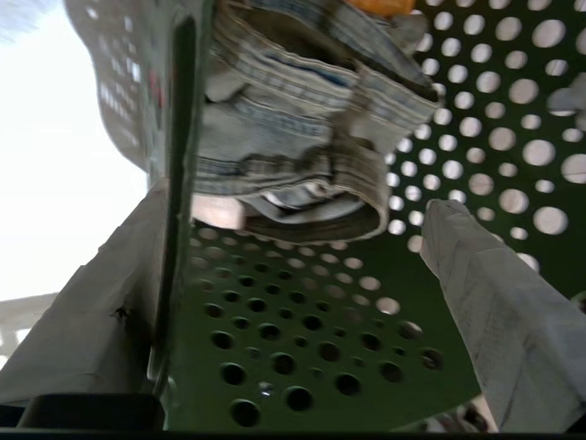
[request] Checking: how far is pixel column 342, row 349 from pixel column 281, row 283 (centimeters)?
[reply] about 8.0 centimeters
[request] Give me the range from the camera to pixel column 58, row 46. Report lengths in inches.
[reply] about 14.0 inches
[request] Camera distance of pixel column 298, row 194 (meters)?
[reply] about 0.313 meters
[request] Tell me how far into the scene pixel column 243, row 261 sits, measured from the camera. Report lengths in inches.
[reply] about 14.3 inches
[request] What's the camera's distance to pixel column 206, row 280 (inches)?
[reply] about 13.2 inches
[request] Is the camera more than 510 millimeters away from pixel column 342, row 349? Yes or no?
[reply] no
